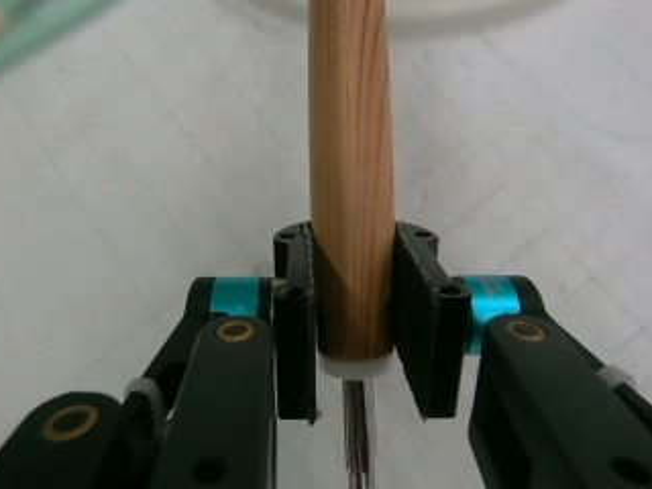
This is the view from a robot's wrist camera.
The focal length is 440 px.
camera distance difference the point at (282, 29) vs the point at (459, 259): 2.2 cm
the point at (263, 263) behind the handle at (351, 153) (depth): 5.6 cm
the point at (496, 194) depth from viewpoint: 14.7 cm
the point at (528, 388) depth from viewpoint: 5.8 cm
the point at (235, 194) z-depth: 15.5 cm
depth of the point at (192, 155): 16.0 cm
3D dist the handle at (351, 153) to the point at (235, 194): 7.2 cm
